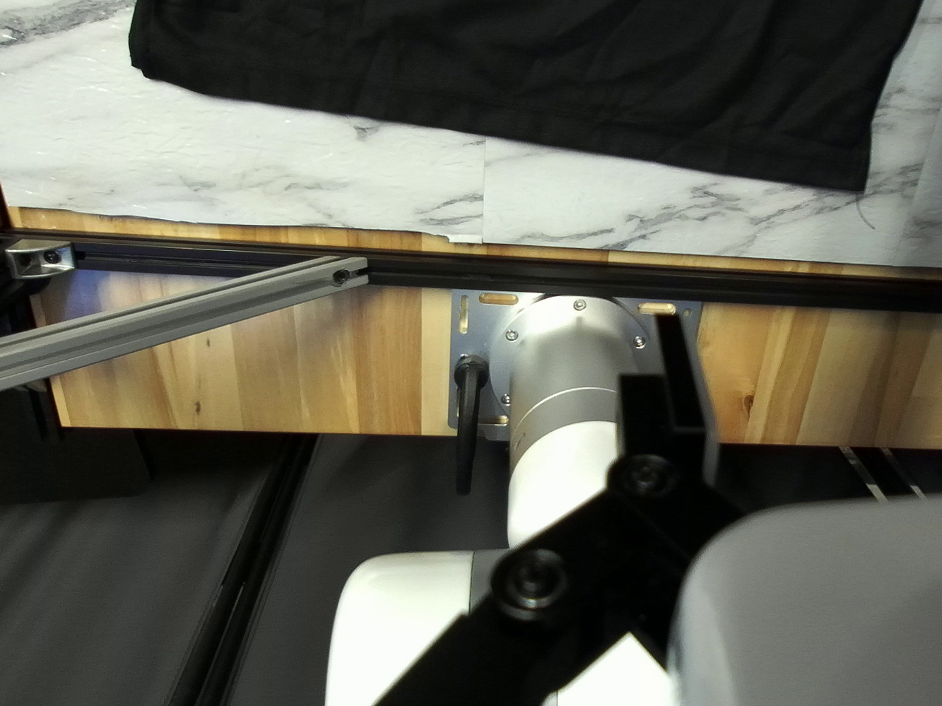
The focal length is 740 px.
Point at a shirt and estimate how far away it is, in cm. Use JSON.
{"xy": [532, 41], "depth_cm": 46.4}
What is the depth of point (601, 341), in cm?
48.4
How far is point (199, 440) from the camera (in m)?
0.64
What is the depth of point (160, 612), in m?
0.50
